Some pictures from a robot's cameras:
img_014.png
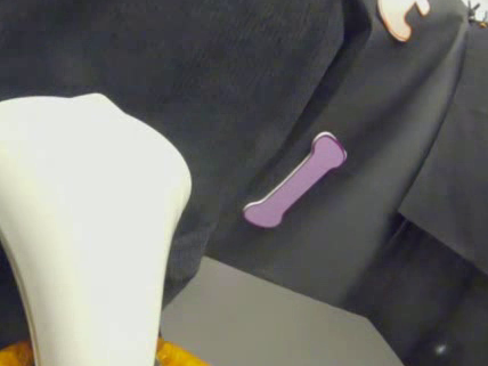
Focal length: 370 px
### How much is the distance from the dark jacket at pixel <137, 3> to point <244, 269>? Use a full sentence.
In the real scene, the dark jacket at pixel <137, 3> and point <244, 269> are separated by 0.890 meters, point to point.

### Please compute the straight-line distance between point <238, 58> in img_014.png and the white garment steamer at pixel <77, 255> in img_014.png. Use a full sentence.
Point <238, 58> in img_014.png and the white garment steamer at pixel <77, 255> in img_014.png sit about 0.124 meters from each other.

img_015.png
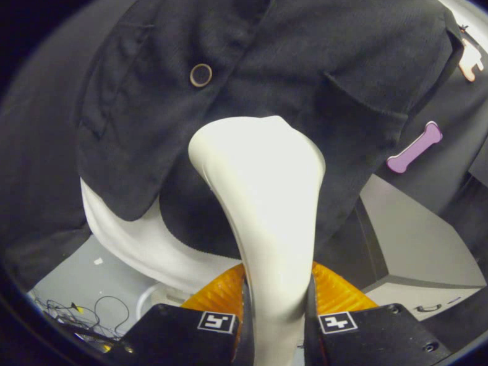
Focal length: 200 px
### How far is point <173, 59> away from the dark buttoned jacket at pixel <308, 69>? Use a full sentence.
Going straight from point <173, 59> to the dark buttoned jacket at pixel <308, 69> covers 0.103 meters.

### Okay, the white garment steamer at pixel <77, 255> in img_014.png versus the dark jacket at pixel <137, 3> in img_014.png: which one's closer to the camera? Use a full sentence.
Between the white garment steamer at pixel <77, 255> in img_014.png and the dark jacket at pixel <137, 3> in img_014.png, the one more in the foreground is the white garment steamer.

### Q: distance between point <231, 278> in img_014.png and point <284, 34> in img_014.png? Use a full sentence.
The 3D distance between point <231, 278> in img_014.png and point <284, 34> in img_014.png comes to 0.377 meters.

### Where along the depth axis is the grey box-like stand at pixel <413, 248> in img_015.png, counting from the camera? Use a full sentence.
The distance between the lens and the grey box-like stand at pixel <413, 248> in img_015.png is 0.186 meters.

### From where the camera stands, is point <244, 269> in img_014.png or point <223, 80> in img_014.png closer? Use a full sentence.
Measured from the camera, the closer of point <244, 269> in img_014.png and point <223, 80> in img_014.png is point <223, 80> in img_014.png.

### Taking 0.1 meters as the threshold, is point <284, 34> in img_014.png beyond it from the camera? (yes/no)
yes

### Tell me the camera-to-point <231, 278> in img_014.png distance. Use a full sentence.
Seen from the camera, point <231, 278> in img_014.png lies at a depth of 0.474 meters.

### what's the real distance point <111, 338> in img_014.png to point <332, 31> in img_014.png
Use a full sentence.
As the crow flies, point <111, 338> in img_014.png to point <332, 31> in img_014.png is 0.202 meters.

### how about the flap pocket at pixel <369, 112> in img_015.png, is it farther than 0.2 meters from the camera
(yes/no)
no

